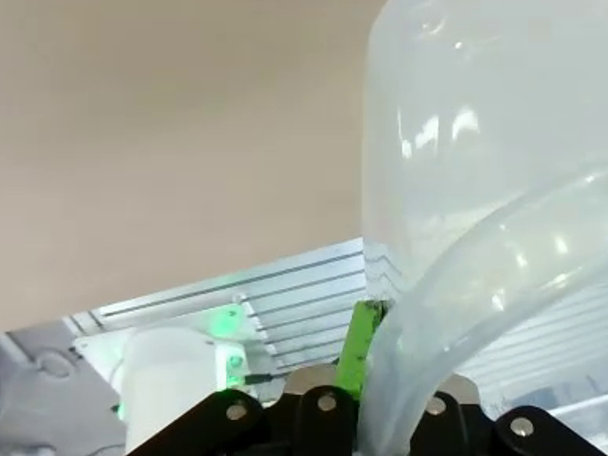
[request] Has pixel (225, 272) got more than 20 cm of space between it and the camera? Write 1 for yes and 0 for no.
[reply] 1
[request] Tell me how far into the scene pixel (84, 371) sits, measured from the camera. In cm, please. A rough figure will do.
[reply] Roughly 195 cm.
[request] quick check: pixel (88, 392) or pixel (18, 165) closer to cam?
[reply] Pixel (18, 165).
[request] Tell me the distance between the camera and pixel (278, 151). In cm, please. A rough figure will do.
[reply] Roughly 37 cm.
[request] Which one is farther, camera-wise: pixel (209, 40) or pixel (175, 186)?
[reply] Pixel (175, 186).
[request] Please estimate how far pixel (84, 371) lies from pixel (175, 186). In cm, please. A rough figure will do.
[reply] Roughly 181 cm.
[request] Give me the direct distance from pixel (209, 40) to pixel (225, 272). In cm, please. A rough figure will do.
[reply] Roughly 19 cm.
[request] How far is pixel (18, 165) located from pixel (278, 151) (cm)? A rough figure will do.
[reply] Roughly 19 cm.
